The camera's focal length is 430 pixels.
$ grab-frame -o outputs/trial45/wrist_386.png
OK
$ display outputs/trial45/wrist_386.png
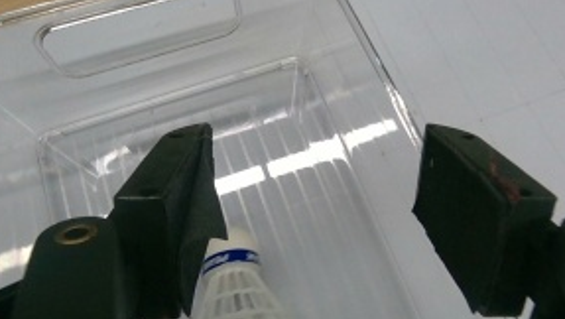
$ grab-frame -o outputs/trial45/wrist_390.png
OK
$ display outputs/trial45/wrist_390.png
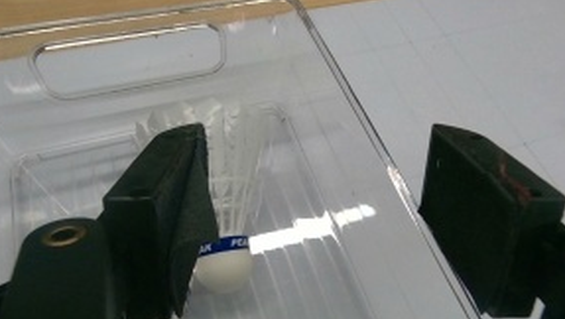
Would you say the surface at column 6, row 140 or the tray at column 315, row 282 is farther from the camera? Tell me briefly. The surface at column 6, row 140 is more distant.
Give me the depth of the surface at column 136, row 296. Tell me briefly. Looks like 3.2 inches.
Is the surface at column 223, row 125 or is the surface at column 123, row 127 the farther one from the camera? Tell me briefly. It's the surface at column 123, row 127.
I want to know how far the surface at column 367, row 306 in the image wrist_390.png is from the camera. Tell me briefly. 7.9 inches or so.
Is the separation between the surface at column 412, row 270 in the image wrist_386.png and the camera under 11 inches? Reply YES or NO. YES
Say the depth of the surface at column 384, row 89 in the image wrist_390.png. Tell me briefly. I'd estimate 11.1 inches.
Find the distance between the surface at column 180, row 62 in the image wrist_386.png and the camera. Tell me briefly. About 9.8 inches from the camera.
